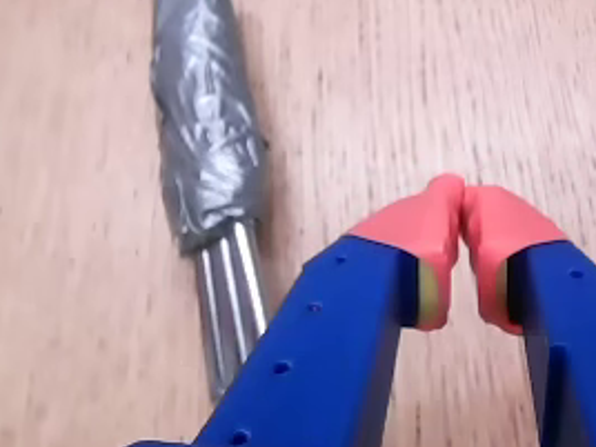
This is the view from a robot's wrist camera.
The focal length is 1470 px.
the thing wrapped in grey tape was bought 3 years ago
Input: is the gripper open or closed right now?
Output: closed, tips together
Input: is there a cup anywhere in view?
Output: no
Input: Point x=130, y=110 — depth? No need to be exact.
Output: 0.34 m
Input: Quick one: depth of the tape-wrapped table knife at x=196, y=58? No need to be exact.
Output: 0.32 m
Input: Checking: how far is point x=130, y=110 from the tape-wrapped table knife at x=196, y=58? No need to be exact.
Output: 0.03 m
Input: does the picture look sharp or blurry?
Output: blurry
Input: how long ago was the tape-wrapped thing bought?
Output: 3 years ago
